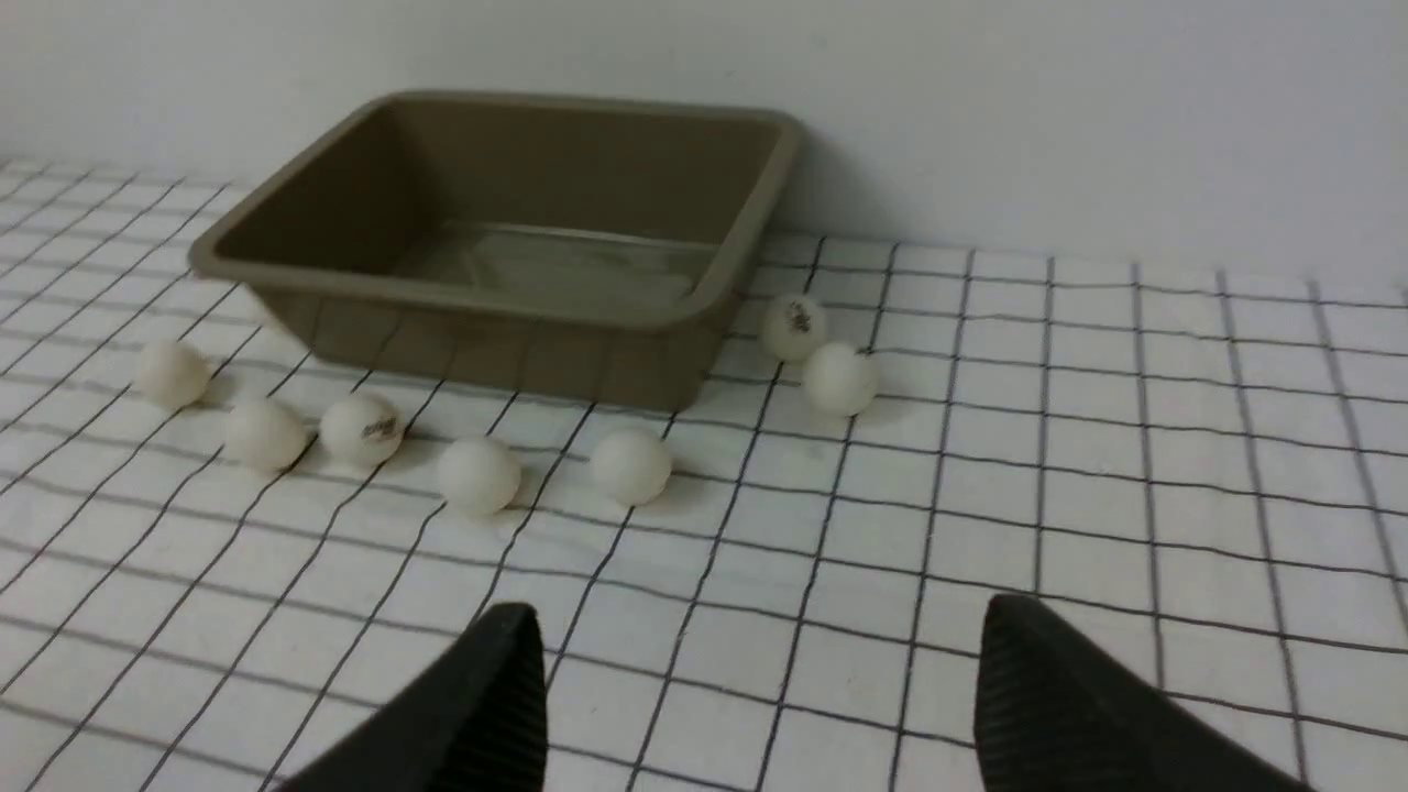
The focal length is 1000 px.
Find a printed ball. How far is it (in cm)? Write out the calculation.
Pixel: (359, 427)
Endpoints: (334, 457), (389, 402)
Size in the image = √((389 - 334)² + (457 - 402)²) = 78 px
Physical size ≈ 3.7 cm
Depth = focal length · physical size / size in the image = 1000 · 3.7 / 78 = 47.4 cm
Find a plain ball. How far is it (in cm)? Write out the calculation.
Pixel: (481, 474)
Endpoints: (438, 476), (520, 476)
Size in the image = 520 - 438 = 82 px
Physical size ≈ 3.7 cm
Depth = focal length · physical size / size in the image = 1000 · 3.7 / 82 = 45.1 cm
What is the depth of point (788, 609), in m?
0.400
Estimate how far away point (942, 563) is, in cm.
40.7
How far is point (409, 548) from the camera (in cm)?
45.0
